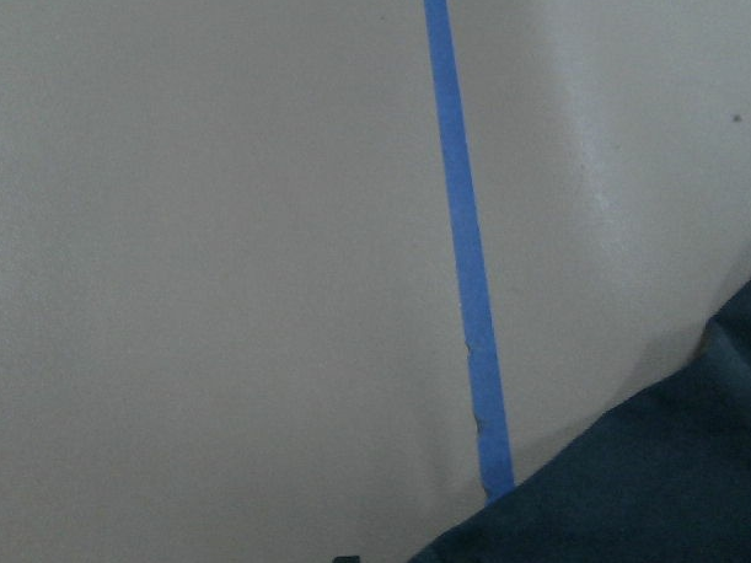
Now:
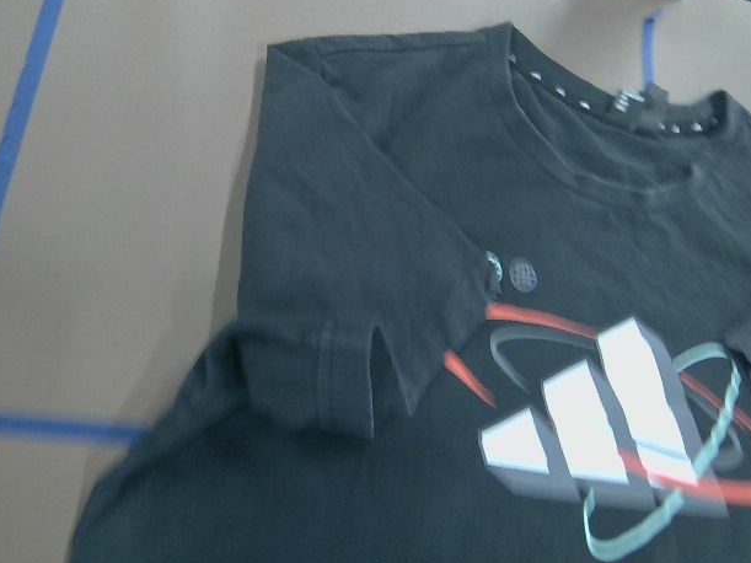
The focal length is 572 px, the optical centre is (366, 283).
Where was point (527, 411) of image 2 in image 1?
out of view
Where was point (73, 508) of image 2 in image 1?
out of view
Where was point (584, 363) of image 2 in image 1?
out of view
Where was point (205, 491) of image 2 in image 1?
out of view
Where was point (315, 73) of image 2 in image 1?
out of view
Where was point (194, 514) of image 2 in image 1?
out of view
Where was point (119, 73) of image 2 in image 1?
[599, 329]
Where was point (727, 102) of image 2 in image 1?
out of view
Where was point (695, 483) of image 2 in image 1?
out of view
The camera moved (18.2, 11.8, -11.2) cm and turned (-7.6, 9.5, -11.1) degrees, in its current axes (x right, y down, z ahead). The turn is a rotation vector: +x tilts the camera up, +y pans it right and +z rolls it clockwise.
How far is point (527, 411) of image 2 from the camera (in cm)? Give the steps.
Same point in image 1: out of view, so can't triangulate
Estimated depth ~ 32.4 cm
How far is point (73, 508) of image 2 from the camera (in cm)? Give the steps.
Same point in image 1: out of view, so can't triangulate
Estimated depth ~ 25.9 cm
